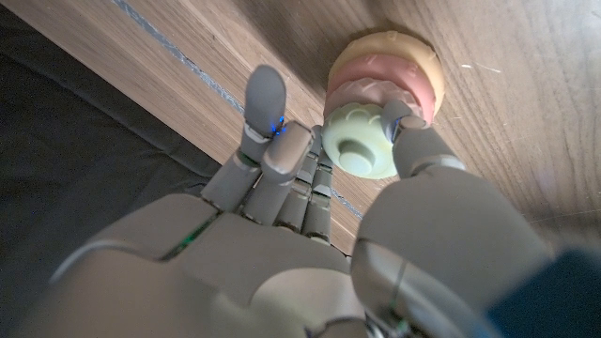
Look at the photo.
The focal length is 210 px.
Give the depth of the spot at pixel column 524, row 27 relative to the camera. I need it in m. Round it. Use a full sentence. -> The distance from the camera to the spot at pixel column 524, row 27 is 0.12 m.
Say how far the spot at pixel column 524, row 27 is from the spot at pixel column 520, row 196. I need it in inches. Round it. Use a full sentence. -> distance from the spot at pixel column 524, row 27 to the spot at pixel column 520, row 196 is roughly 7 in
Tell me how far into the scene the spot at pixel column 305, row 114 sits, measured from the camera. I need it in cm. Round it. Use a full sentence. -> The z-distance from the camera to the spot at pixel column 305, row 114 is 25 cm.
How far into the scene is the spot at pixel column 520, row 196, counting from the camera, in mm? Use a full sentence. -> The spot at pixel column 520, row 196 appears at a camera distance of 216 mm.
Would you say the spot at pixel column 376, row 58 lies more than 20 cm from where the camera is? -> No
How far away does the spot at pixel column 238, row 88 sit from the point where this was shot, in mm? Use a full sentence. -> Along the camera's viewing axis, the spot at pixel column 238, row 88 is 265 mm out.
